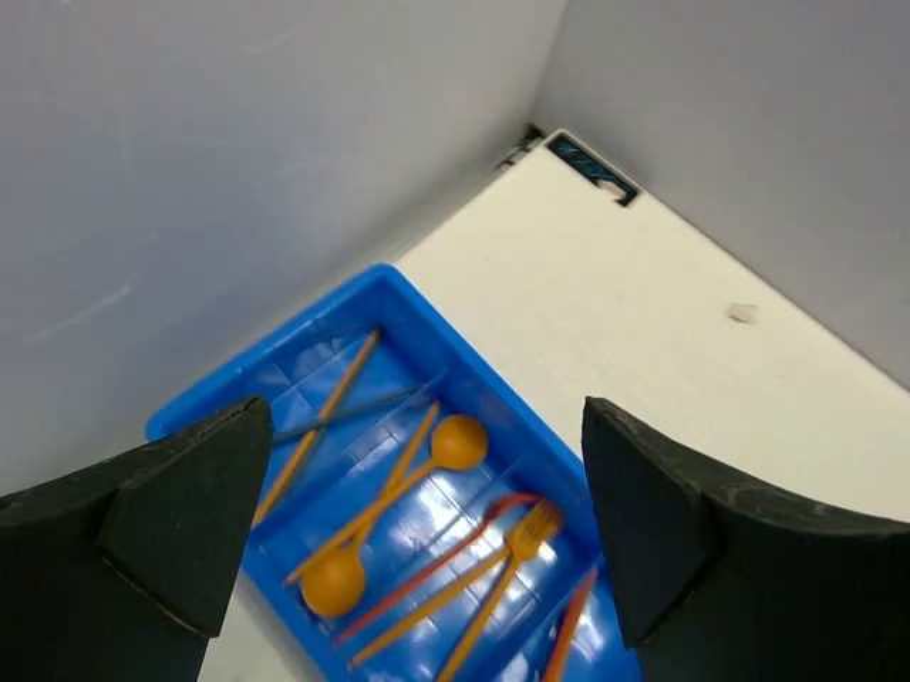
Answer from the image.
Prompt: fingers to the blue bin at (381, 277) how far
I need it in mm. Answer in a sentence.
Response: The gap is 268 millimetres.

